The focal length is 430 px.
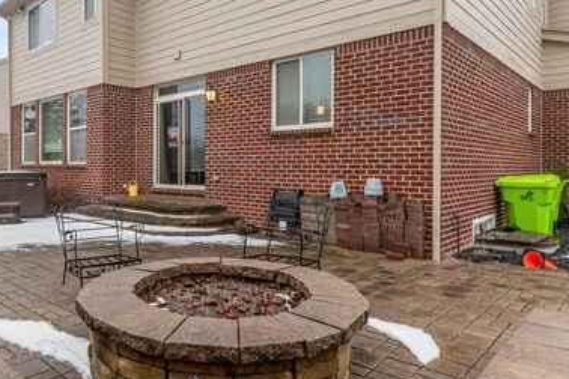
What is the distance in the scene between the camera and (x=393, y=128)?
6.26m

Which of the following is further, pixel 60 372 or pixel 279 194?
pixel 279 194

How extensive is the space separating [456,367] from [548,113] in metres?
10.1

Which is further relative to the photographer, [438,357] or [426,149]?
[426,149]

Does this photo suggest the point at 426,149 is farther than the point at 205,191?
No

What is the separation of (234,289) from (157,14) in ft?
26.5

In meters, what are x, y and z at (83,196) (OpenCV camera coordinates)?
(-4.93, 0.18, 9.90)

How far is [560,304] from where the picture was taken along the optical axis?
441cm

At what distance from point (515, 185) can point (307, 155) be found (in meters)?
3.51

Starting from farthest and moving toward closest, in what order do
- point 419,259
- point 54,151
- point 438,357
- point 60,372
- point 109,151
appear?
point 54,151, point 109,151, point 419,259, point 438,357, point 60,372

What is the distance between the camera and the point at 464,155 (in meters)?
6.73

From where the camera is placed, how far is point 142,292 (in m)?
2.92

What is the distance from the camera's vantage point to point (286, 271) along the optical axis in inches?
131

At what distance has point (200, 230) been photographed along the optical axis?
739 cm

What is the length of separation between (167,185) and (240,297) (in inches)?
270

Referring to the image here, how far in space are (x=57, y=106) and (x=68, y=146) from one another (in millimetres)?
1341

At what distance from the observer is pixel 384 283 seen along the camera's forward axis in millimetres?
4812

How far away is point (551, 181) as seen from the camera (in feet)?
24.9

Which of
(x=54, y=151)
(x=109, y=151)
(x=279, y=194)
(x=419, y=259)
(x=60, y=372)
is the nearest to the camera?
(x=60, y=372)

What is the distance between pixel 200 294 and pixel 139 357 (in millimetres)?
985

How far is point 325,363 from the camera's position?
232cm

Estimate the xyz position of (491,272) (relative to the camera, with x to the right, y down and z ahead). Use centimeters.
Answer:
(230, 94, 551)

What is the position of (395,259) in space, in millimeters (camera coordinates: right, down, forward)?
(1365, 885, 5958)
